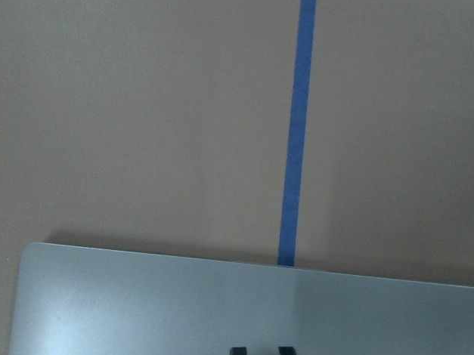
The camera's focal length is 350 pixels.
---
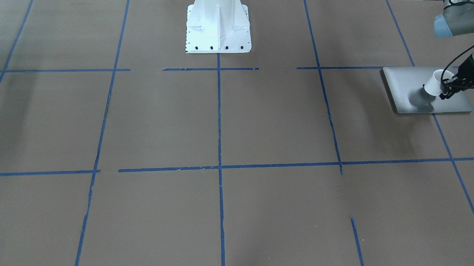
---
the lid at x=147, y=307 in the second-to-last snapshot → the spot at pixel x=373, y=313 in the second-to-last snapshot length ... 0.129 m
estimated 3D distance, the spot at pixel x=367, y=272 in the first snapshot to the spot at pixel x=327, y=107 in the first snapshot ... 0.103 m
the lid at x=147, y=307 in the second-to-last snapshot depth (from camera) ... 0.203 m
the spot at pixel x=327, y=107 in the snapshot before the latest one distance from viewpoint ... 0.218 m
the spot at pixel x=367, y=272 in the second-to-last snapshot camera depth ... 0.208 m
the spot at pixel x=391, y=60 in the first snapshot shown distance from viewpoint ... 0.218 m
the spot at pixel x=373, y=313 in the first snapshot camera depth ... 0.195 m
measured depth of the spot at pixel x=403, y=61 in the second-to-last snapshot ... 0.217 m
